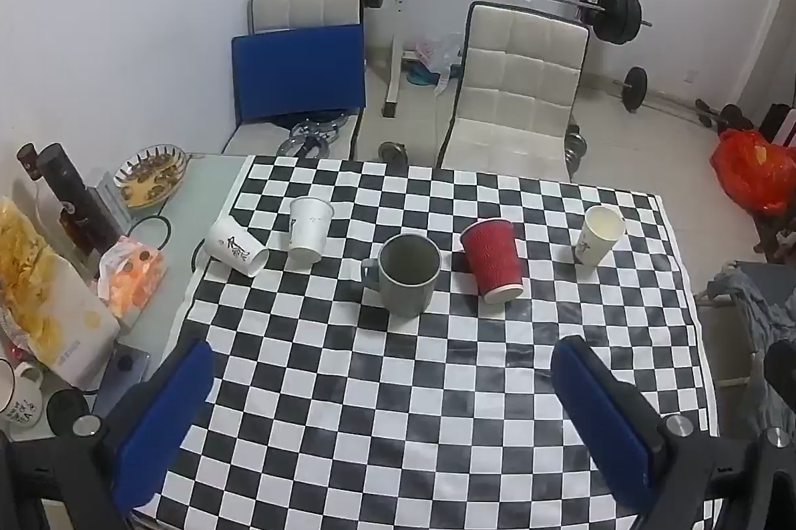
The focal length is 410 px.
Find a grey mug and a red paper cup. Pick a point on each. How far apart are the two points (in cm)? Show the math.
Grey mug: at (405, 270), depth: about 57.3 cm
Red paper cup: at (490, 249), depth: about 57.2 cm
Gap in the image plane: about 12.6 cm
Depth gap = 57.3 - 57.2 = 0.1 cm
Total distance = sqrt(gap in the image plane^2 + depth gap^2) = sqrt(12.6^2 + 0.1^2) = 12.6 cm
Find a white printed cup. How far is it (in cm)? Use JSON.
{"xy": [230, 243], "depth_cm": 58.5}
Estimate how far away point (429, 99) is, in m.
2.152
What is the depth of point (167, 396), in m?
0.081
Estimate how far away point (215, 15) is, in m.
1.024
